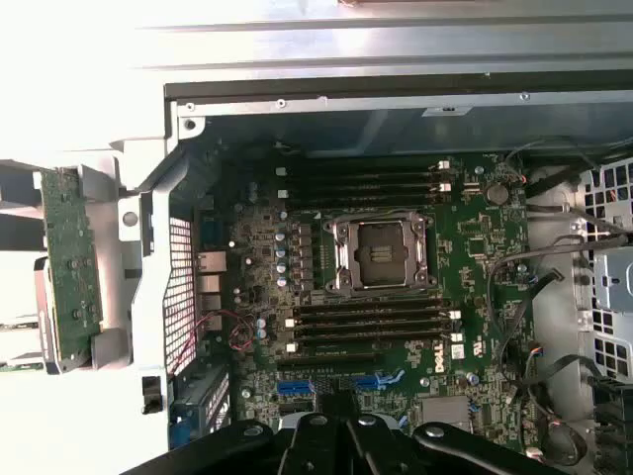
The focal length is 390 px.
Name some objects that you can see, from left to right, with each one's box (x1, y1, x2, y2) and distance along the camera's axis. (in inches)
green circuit board: [41, 169, 102, 360]; 12.4 in
green circuit board: [201, 153, 536, 450]; 14.2 in
black cable: [486, 235, 628, 335]; 12.9 in
black cable: [497, 269, 564, 365]; 13.9 in
black cable: [504, 136, 599, 169]; 13.9 in
black cable: [520, 354, 602, 387]; 13.6 in
black cable: [525, 142, 632, 198]; 14.9 in
black cable: [526, 204, 631, 234]; 14.0 in
black cable: [541, 421, 588, 467]; 14.2 in

